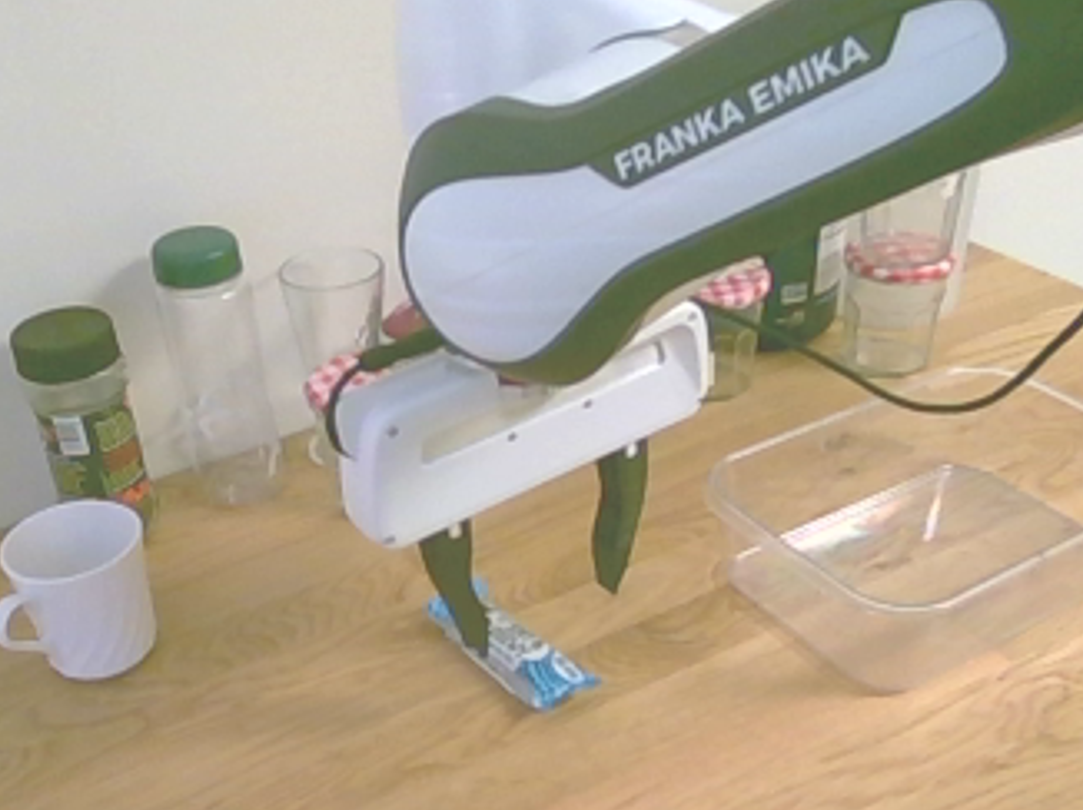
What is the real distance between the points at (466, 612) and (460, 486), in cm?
8.5
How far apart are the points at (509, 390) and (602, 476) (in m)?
0.11
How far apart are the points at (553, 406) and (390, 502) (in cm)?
9.4
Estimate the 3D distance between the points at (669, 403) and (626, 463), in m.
0.04
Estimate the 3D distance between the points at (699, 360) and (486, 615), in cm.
16.9
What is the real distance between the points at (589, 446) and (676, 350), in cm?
6.4
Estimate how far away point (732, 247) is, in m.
0.38
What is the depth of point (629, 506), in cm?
69.7
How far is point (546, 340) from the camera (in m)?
0.43
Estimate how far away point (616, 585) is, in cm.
72.3
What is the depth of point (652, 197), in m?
0.39
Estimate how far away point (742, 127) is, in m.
0.36
